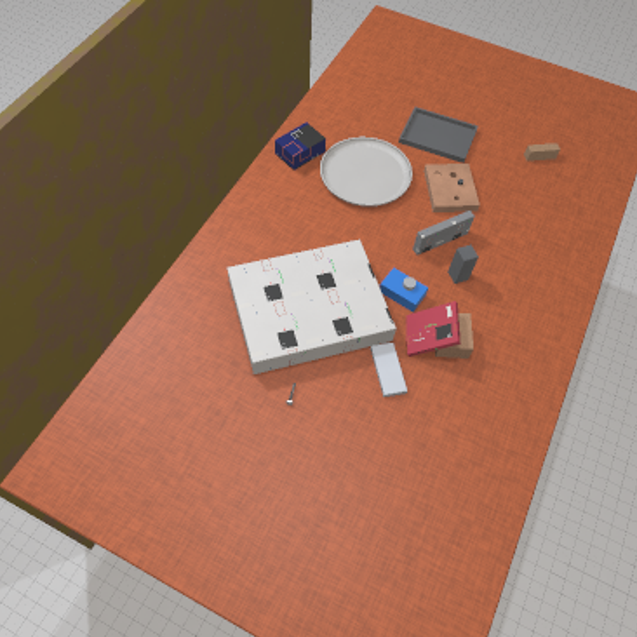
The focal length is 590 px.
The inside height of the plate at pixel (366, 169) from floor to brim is 10mm.
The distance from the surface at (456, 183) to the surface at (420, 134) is 145mm.
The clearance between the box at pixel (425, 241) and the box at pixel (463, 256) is 51mm.
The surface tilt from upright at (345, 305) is 90 degrees.
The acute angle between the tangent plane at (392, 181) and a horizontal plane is 2 degrees.
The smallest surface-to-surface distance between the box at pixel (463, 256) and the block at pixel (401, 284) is 54mm.
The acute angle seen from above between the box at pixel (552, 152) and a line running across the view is 8 degrees.
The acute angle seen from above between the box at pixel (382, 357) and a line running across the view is 79 degrees.
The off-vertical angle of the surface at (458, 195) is 89 degrees.
